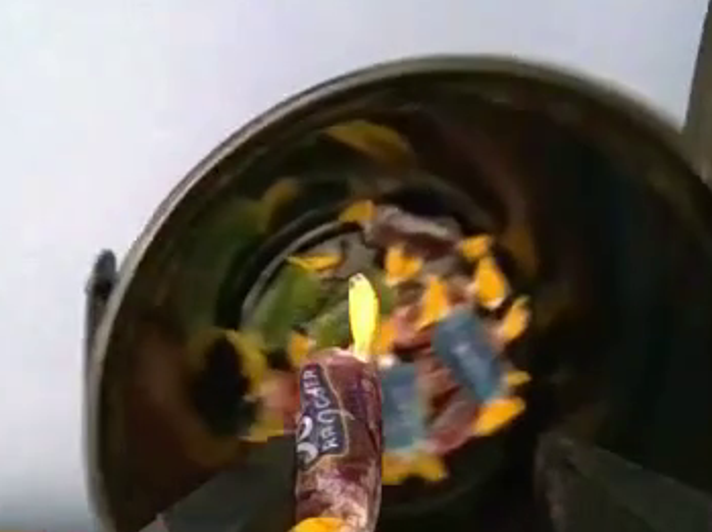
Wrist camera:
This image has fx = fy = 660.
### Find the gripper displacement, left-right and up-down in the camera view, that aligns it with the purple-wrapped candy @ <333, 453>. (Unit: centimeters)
1.3 to the left, 0.7 up

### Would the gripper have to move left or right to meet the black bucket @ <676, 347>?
right

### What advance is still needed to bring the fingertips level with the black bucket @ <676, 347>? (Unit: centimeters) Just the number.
7.0

